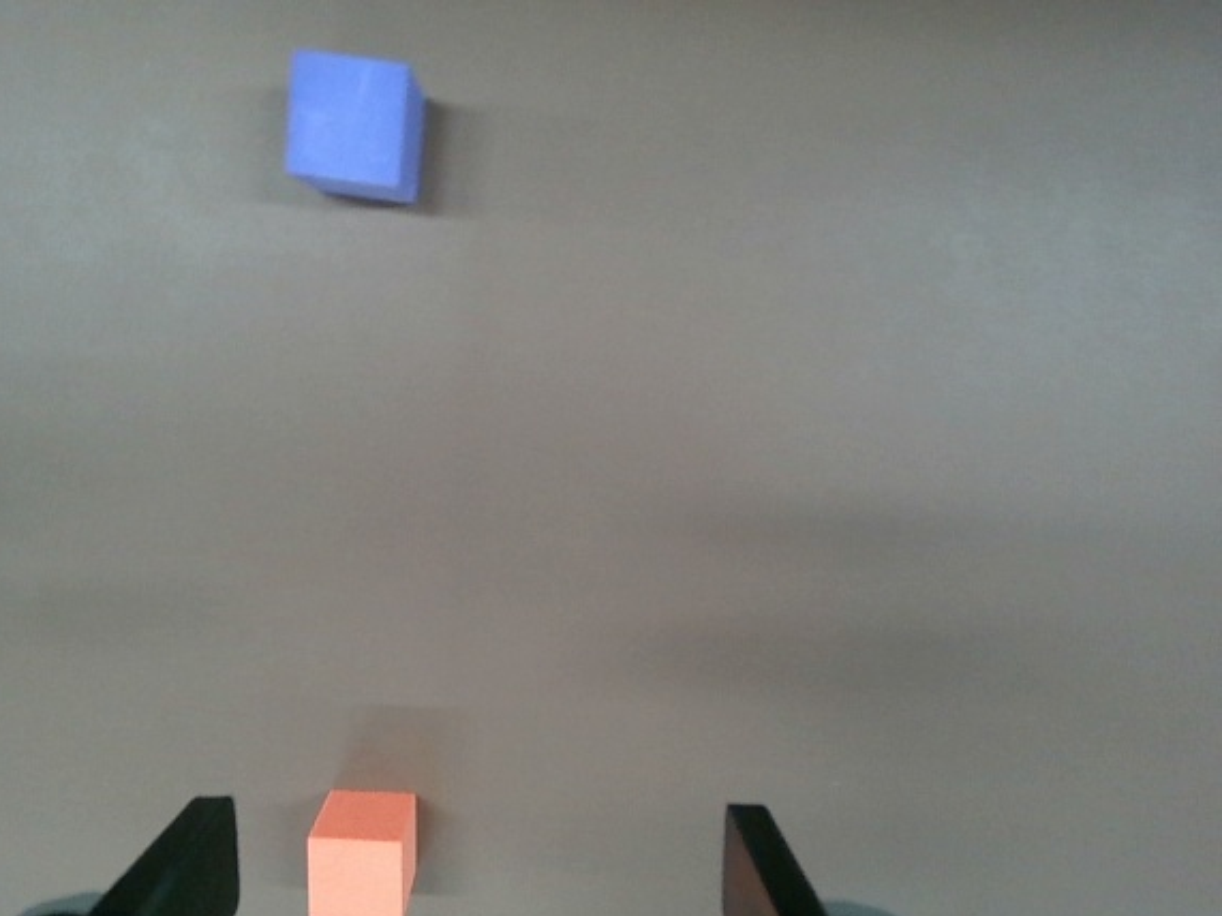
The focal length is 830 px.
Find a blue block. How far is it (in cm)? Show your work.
Location: (354, 144)
Endpoints: (289, 122), (421, 131)
Size in the image = √((421 − 289)² + (131 − 122)²) = 132 px
Real size ≈ 7.1 cm
Distance from the camera = focal length × real size ÷ size in the image = 830 × 7.1 ÷ 132 = 44.6 cm
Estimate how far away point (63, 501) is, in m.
0.527
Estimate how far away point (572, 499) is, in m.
0.529
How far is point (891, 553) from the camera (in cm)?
53.7
